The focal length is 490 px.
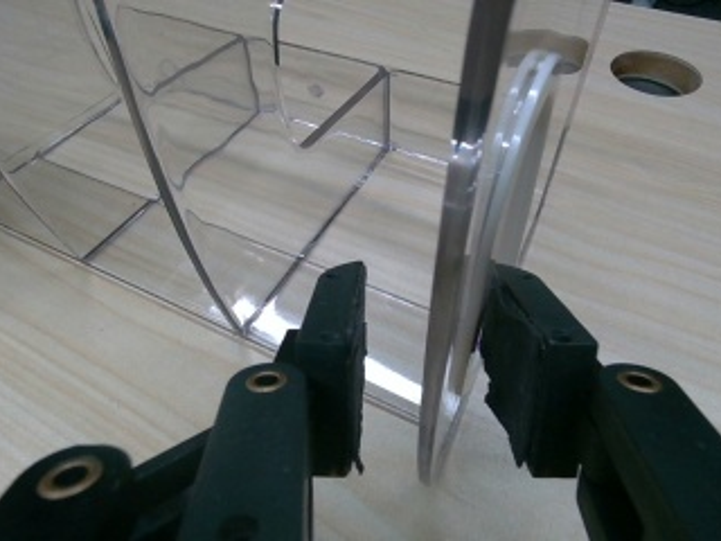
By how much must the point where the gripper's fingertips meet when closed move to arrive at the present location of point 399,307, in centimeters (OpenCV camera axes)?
(0.1, 0.8, 7.2)

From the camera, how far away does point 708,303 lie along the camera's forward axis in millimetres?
177

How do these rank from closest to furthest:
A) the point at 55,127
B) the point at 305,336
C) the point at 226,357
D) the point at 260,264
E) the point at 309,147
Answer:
1. the point at 305,336
2. the point at 226,357
3. the point at 260,264
4. the point at 309,147
5. the point at 55,127

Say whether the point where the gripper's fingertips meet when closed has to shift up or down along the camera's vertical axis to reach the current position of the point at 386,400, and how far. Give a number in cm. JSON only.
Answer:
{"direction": "down", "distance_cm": 3.7}

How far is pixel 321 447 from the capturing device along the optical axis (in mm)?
79

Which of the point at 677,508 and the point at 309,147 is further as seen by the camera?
the point at 309,147

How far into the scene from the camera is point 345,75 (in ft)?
0.946

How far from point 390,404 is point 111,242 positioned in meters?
0.140

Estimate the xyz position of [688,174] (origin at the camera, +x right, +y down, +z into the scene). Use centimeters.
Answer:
(15.3, -4.5, 22.0)

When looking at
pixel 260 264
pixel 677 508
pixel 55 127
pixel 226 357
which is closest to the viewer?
pixel 677 508

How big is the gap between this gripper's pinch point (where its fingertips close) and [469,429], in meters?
0.064

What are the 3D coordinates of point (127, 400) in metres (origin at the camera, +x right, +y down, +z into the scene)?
(-0.078, 0.044, 0.168)

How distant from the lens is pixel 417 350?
173 mm

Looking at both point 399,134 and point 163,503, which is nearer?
point 163,503

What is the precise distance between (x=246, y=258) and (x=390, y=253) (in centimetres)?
5.9

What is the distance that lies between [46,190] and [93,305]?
81mm

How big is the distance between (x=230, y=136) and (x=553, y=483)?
0.214 m

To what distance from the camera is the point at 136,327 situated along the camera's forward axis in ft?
0.609

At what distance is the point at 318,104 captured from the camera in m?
0.271

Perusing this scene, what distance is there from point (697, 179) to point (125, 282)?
25.5 centimetres

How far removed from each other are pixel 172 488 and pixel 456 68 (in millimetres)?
281

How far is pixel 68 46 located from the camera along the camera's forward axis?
1.070 feet

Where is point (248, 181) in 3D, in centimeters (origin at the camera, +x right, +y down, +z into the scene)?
(-5.2, -4.2, 23.4)

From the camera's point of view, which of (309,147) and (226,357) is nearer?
(226,357)

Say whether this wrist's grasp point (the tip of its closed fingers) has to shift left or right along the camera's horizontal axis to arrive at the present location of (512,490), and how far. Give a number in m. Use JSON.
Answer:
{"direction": "right", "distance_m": 0.031}

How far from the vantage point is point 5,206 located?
232mm

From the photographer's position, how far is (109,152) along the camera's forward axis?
254mm
